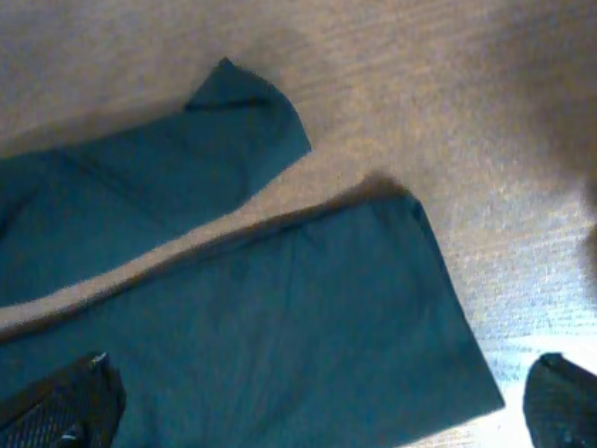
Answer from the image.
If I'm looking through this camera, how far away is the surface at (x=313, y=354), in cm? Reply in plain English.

About 25.5 centimetres from the camera.

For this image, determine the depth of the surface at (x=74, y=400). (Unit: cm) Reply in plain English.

8.2 centimetres from the camera.

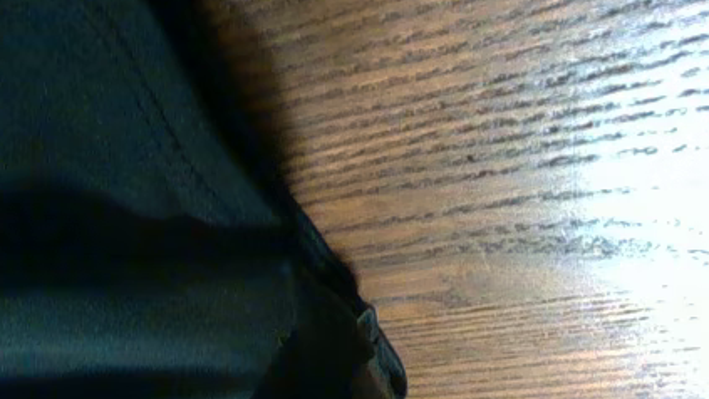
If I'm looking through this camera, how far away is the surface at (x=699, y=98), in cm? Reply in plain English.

About 7.7 centimetres from the camera.

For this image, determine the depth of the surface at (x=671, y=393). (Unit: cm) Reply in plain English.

11.2 centimetres from the camera.

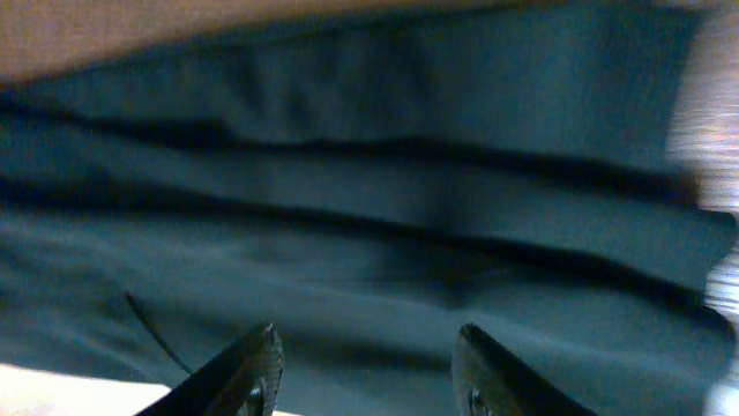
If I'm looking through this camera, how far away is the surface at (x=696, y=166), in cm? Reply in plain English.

About 9.0 centimetres from the camera.

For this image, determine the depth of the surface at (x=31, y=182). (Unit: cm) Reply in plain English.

15.9 centimetres from the camera.

